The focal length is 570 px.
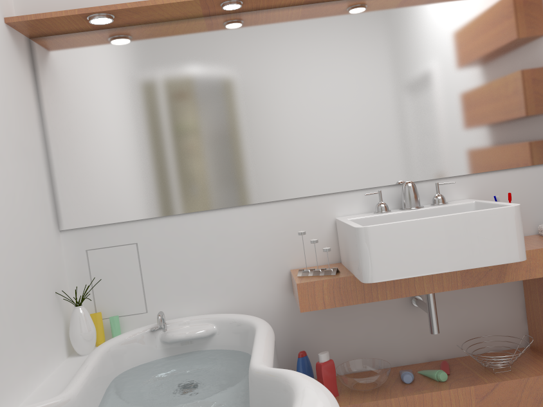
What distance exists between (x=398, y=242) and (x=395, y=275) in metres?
0.13

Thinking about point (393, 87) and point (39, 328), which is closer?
point (39, 328)

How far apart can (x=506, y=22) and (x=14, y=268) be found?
2402 millimetres

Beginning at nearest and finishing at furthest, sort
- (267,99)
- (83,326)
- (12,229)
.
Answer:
(12,229)
(83,326)
(267,99)

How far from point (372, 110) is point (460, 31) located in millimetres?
559

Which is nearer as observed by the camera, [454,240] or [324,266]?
[454,240]

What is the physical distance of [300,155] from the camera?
2.67 m

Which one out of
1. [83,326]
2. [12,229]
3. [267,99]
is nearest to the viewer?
[12,229]

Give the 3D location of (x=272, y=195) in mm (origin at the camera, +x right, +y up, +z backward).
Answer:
(5, 36, -2680)

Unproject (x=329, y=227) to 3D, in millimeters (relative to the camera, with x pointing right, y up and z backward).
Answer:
(273, -116, -2705)

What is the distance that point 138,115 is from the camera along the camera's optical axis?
8.65 feet

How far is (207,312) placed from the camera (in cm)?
270

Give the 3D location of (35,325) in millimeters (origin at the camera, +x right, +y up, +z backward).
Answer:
(-918, -473, -2232)

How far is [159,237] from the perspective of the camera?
8.77 feet

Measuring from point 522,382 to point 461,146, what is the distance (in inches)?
42.5

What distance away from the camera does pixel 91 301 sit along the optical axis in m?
2.68

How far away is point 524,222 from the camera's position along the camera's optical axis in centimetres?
274

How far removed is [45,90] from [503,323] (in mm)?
2426

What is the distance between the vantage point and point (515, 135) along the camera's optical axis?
8.90 ft

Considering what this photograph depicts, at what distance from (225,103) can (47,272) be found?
108cm

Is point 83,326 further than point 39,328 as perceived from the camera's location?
Yes

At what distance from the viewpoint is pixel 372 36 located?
266cm

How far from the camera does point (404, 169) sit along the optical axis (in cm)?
270
